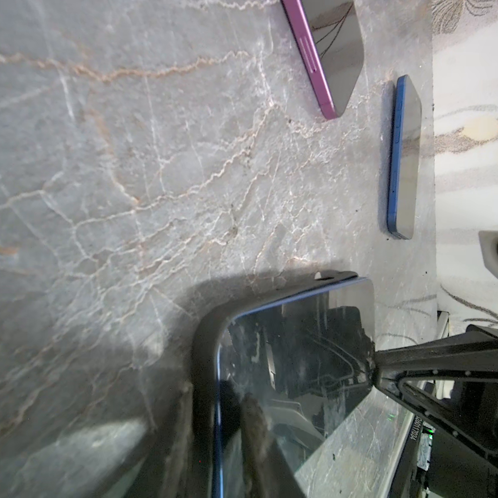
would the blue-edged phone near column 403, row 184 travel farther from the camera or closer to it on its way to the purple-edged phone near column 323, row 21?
closer

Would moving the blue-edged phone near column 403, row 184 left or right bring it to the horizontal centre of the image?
left

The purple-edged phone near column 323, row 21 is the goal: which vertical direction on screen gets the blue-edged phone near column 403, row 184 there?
up

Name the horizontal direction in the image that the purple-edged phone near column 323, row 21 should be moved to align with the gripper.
left

